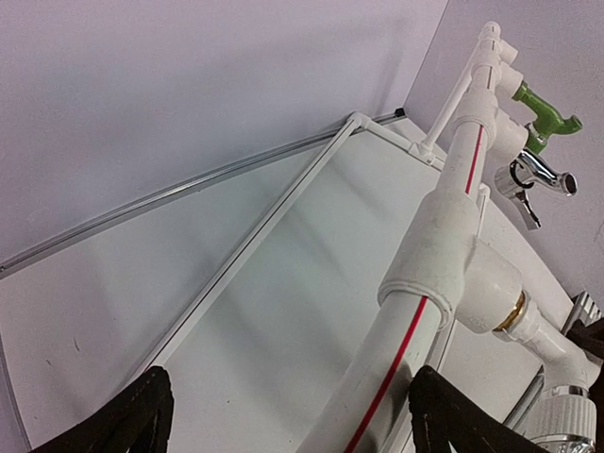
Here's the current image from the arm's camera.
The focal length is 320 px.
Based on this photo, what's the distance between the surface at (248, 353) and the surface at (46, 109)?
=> It's about 18.8 inches.
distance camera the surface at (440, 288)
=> The depth is 4.5 inches.
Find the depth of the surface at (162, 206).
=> About 23.3 inches.
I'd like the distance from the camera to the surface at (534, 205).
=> Approximately 25.5 inches.
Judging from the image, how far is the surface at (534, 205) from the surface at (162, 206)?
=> It's about 33.7 inches.
